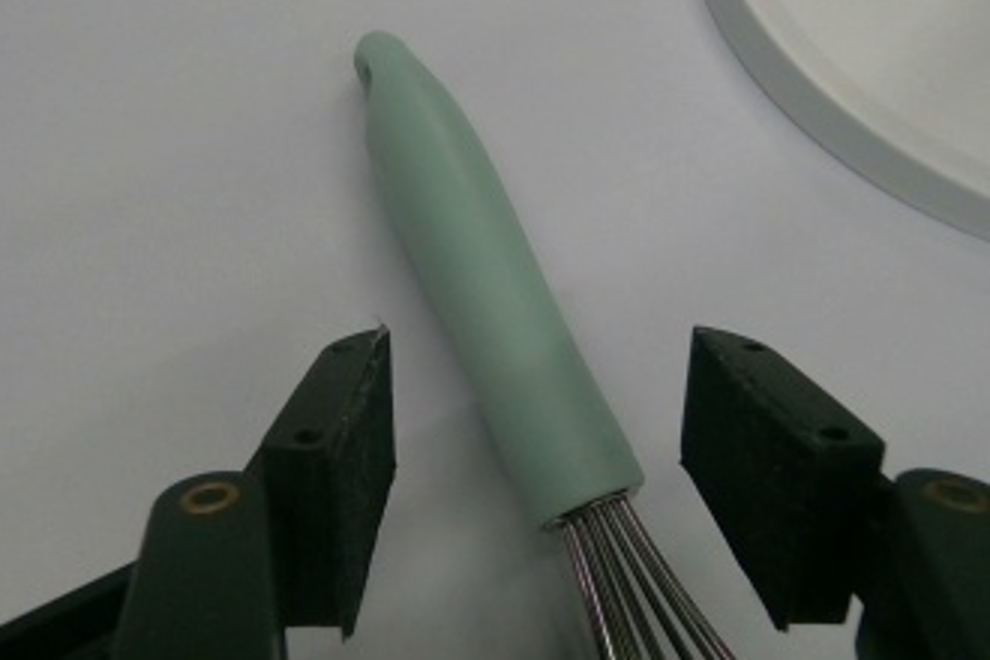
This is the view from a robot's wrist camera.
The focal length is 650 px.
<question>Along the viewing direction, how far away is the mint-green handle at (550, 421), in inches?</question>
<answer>4.4 in</answer>
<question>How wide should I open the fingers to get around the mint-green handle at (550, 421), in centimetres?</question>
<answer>2.2 cm</answer>
